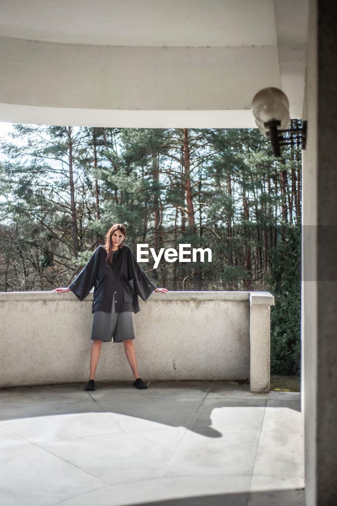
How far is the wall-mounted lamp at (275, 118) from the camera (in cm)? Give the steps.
Edge pixels: (267, 87), (303, 149)
Physical span ≈ 38.3 cm
Span in the image = √((303 - 267)² + (149 - 87)²) = 72 px
Focal length ≈ 520 px
Depth = focal length × physical span / span in the image = 520 × 38.3 / 72 = 276.6 cm
